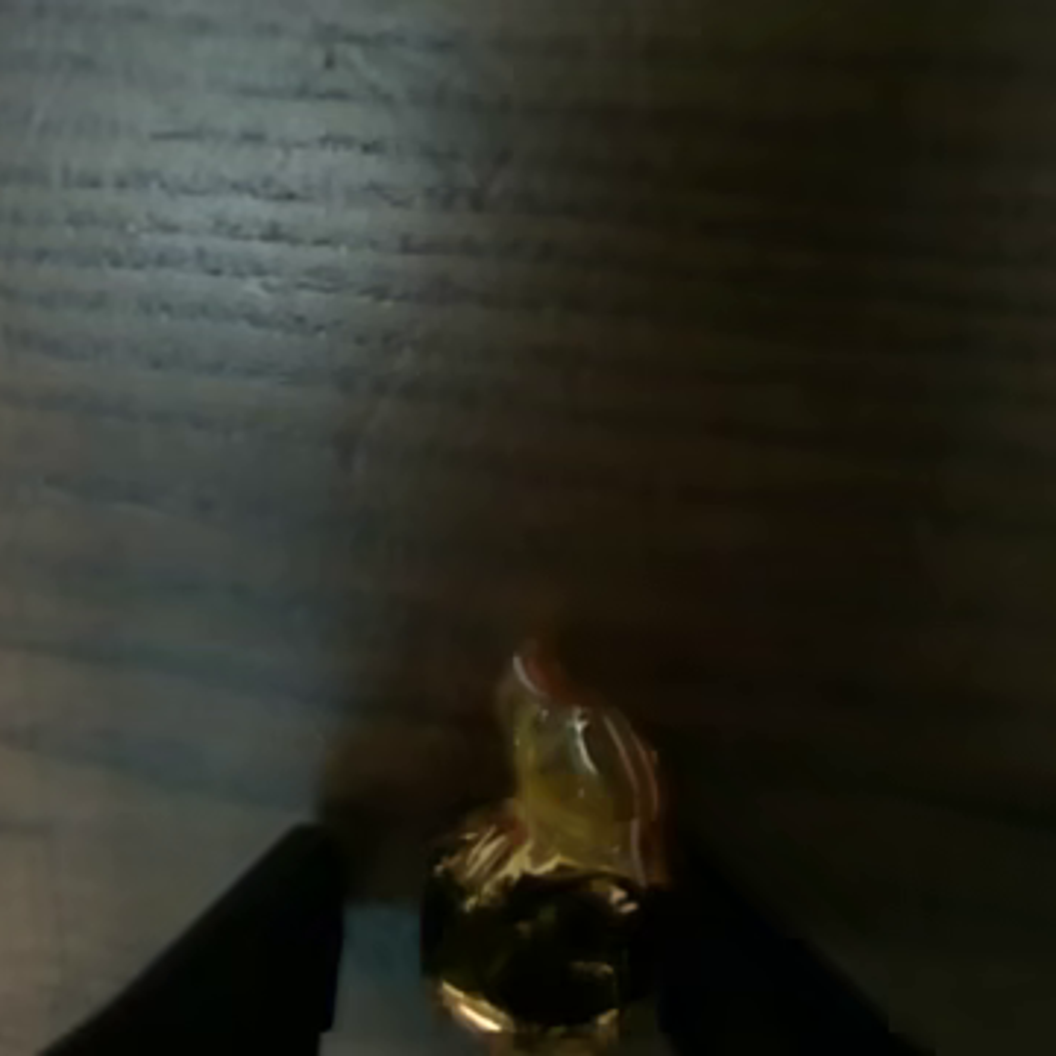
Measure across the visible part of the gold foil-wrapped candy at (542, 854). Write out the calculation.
Real span ≈ 1.8 cm
Opposite edges: (448, 839), (666, 874)
Span in pixels = √((666 - 448)² + (874 - 839)²) = 221 px
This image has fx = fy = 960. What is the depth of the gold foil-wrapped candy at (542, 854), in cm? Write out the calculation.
Distance = focal length × real span / span in pixels = 960 × 1.8 / 221 = 7.8 cm
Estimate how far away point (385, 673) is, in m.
0.09
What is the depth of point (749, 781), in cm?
8.5
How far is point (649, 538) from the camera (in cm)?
8.1
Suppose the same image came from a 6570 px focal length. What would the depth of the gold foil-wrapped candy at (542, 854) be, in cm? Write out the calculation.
Distance = focal length × real span / span in pixels = 6570 × 1.8 / 221 = 53.5 cm
